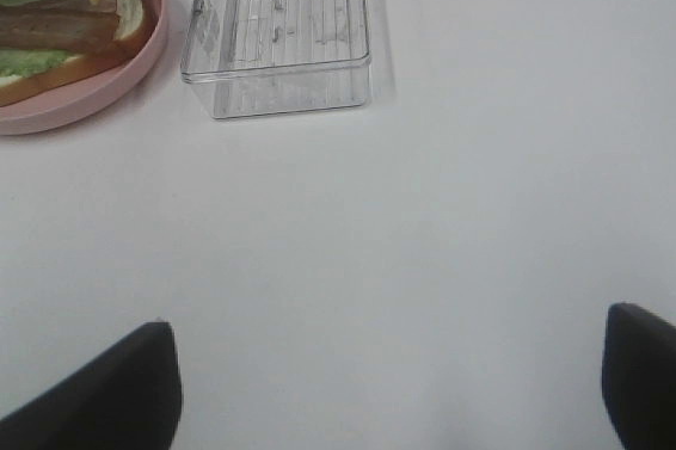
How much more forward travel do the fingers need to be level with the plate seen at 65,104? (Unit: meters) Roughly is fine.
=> 0.33 m along the approach axis.
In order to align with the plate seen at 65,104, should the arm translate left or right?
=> It's left for the plate seen at 65,104.
